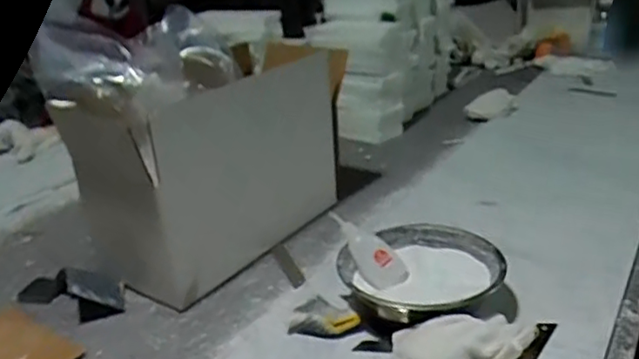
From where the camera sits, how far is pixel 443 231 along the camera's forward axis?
727 mm

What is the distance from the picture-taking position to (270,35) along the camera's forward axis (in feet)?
3.928

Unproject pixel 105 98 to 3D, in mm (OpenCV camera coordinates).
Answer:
(-245, -93, 730)

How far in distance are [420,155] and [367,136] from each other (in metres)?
0.195

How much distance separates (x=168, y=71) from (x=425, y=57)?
2.584 feet

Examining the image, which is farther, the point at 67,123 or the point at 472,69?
the point at 472,69

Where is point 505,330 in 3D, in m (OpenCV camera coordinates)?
(0.164, 0.133, 0.560)

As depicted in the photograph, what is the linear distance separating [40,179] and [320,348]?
76.4cm

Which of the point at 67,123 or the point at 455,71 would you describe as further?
the point at 455,71

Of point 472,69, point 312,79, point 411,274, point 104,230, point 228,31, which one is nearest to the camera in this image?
point 411,274

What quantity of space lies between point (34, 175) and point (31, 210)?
18.4 centimetres

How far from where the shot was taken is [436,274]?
2.243ft

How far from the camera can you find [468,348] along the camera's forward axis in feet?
1.774

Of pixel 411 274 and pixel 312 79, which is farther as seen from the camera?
pixel 312 79

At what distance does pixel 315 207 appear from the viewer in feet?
3.113

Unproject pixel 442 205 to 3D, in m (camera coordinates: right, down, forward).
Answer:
(0.186, 0.039, 0.958)

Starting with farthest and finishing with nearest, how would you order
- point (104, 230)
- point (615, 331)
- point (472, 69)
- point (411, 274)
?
point (472, 69), point (104, 230), point (411, 274), point (615, 331)

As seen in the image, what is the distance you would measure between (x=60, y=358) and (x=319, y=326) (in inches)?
10.51

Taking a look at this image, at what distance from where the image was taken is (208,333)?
0.673 meters

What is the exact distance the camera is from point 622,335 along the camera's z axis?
0.615 m

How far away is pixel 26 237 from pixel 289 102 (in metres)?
0.439

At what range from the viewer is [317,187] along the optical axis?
93.3 centimetres

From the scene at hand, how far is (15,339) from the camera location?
27.14 inches
